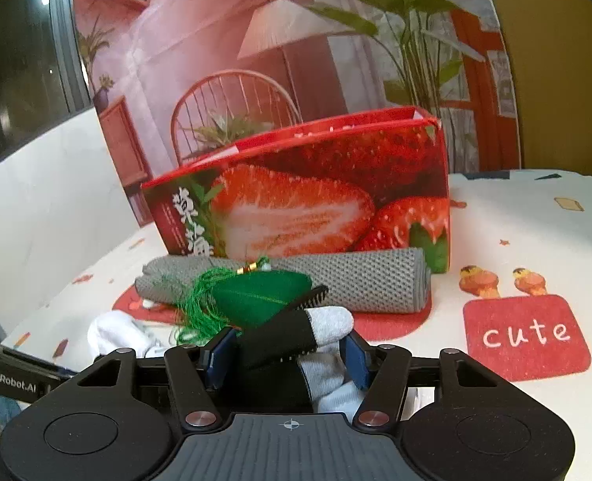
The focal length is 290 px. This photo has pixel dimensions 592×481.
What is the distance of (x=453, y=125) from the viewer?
536mm

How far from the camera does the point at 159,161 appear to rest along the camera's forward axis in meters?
0.853

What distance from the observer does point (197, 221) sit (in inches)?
11.51

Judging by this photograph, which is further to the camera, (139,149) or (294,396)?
(139,149)

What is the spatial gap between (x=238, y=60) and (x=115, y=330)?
2.190 ft

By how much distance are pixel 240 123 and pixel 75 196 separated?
85.5cm

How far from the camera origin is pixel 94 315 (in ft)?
1.080

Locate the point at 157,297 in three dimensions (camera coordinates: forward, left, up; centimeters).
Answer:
(29.2, 15.2, -6.1)

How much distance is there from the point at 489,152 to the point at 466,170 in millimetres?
75

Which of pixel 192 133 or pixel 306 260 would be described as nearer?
pixel 306 260

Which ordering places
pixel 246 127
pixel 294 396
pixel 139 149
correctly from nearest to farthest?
pixel 294 396
pixel 246 127
pixel 139 149

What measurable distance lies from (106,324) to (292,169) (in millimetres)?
220

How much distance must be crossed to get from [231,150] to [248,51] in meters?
0.341

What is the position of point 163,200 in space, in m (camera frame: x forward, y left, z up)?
(0.296, 0.144, 0.046)

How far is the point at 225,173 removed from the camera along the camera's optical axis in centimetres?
25.4

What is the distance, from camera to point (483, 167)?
545 millimetres

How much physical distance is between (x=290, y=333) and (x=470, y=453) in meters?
0.099

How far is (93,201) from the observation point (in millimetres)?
1048

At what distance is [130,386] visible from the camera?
0.060 metres

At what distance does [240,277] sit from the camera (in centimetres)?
21.2

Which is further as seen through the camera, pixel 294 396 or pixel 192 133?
pixel 192 133

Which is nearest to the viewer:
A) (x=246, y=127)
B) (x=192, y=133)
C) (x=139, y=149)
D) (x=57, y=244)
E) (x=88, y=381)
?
(x=88, y=381)

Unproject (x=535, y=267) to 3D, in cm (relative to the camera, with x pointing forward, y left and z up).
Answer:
(19.7, -21.4, -1.8)
